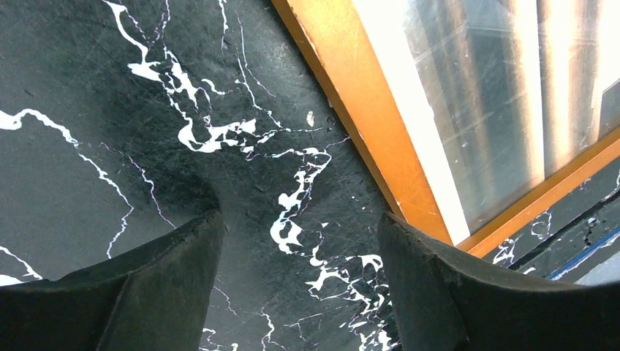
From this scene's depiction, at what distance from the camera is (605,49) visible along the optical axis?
182 mm

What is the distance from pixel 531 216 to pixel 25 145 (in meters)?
0.30

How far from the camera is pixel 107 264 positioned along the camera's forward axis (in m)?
0.08

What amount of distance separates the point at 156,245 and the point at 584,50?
0.24m

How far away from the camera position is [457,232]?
0.22m

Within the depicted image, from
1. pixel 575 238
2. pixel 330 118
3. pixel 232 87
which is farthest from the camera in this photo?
pixel 575 238

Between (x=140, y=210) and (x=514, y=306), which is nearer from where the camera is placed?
(x=514, y=306)

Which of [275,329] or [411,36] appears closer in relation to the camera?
[411,36]

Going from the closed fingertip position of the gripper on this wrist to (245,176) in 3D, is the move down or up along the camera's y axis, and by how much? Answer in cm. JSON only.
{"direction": "up", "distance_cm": 1.9}

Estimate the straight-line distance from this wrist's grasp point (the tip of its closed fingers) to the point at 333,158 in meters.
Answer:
0.03

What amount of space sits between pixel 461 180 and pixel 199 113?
15.8 centimetres

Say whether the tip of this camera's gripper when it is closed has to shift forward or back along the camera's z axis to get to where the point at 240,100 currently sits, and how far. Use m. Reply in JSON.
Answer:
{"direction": "back", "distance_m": 0.023}

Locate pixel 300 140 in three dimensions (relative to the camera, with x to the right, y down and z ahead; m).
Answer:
(-0.002, -0.017, 0.146)

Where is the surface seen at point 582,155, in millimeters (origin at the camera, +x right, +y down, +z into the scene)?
(205, -17, 230)

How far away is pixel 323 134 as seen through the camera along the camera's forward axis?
0.15m

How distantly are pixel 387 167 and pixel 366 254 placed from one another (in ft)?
0.23

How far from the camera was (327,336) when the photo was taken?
9.59 inches

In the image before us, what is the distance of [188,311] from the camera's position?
0.356 feet

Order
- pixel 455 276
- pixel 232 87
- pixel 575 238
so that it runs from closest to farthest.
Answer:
pixel 455 276 → pixel 232 87 → pixel 575 238

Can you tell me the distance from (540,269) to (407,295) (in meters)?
0.32

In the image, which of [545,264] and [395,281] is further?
[545,264]

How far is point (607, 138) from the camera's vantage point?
9.04 inches

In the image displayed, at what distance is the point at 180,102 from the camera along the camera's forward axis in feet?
0.39

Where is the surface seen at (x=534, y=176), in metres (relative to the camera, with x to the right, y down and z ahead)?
(0.166, -0.002, 0.224)

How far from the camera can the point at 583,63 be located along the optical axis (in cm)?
18.2

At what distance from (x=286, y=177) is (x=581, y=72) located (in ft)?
0.61

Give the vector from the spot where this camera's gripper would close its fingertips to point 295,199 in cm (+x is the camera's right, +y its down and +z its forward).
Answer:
(-0.2, -0.7, 1.2)
